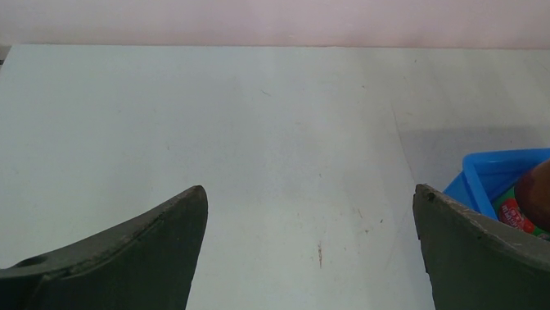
<question>Could you tell me how far to the left or right the blue tray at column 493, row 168 is from the fingers? Reply in plain English.</question>
<answer>Compared with the fingertips, the blue tray sits off to the side by 5.9 in to the right.</answer>
<question>how far till the fingertips are even with the blue tray
Reply in plain English.</question>
<answer>The gripper's remaining advance to be level with the blue tray is 3.5 in.</answer>
